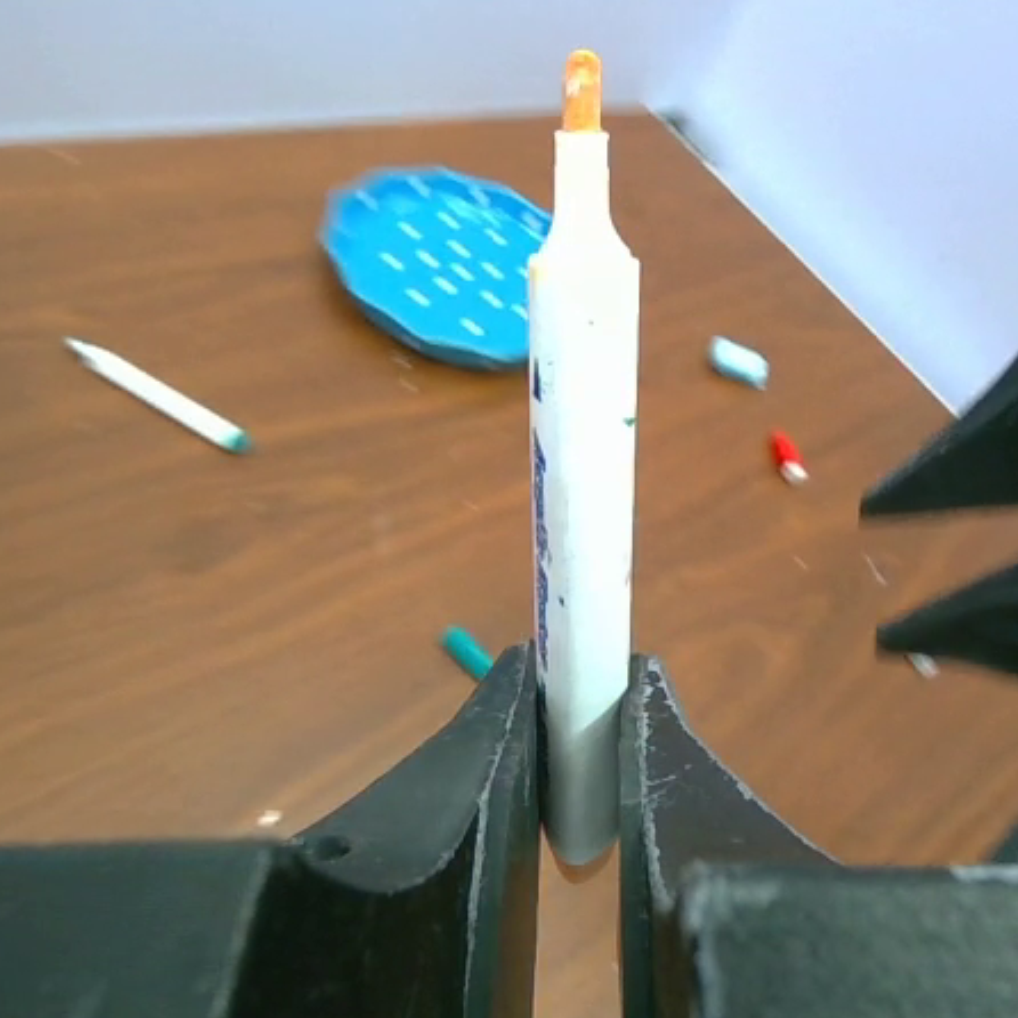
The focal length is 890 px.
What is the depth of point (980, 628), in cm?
28.6
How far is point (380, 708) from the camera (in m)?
0.428
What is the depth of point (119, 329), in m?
0.502
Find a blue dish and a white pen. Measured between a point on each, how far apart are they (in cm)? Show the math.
Blue dish: pixel (430, 245), depth ≈ 63.6 cm
White pen: pixel (106, 364), depth ≈ 47.7 cm
Difference in the image plane ≈ 18.0 cm
Depth difference = 63.6 - 47.7 = 15.9 cm
Distance = √(difference in the image plane² + depth difference²) = √(18.0² + 15.9²) = 24.0 cm
